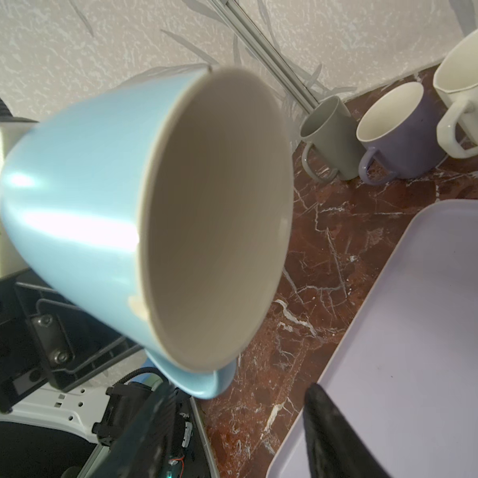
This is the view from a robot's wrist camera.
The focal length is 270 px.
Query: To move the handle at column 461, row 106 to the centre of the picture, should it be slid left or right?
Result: left
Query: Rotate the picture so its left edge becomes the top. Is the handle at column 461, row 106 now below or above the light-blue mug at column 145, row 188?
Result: below
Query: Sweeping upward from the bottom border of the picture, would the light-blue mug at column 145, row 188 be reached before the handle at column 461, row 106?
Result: yes
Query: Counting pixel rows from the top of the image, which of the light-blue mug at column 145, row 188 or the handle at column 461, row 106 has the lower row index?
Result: the handle
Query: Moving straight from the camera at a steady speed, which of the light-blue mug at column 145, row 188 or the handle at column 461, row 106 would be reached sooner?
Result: the light-blue mug
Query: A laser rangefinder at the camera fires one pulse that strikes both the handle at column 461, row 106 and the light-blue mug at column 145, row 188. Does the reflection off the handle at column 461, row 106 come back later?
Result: yes
